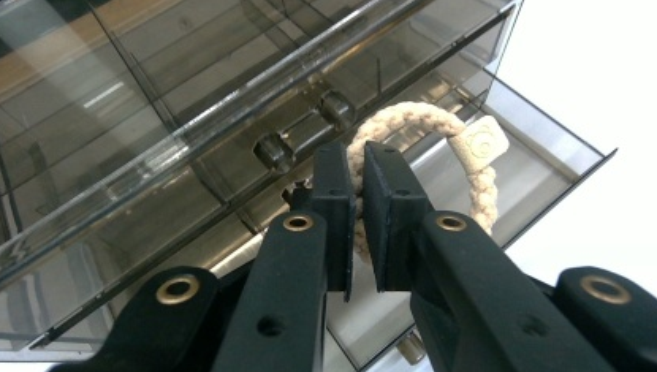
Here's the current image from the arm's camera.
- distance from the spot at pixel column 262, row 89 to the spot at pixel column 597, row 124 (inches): 7.8
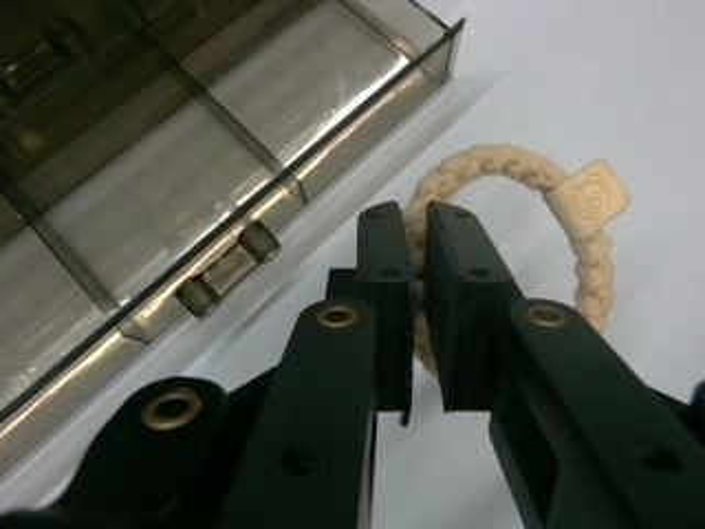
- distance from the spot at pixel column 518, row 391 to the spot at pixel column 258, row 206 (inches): 4.0
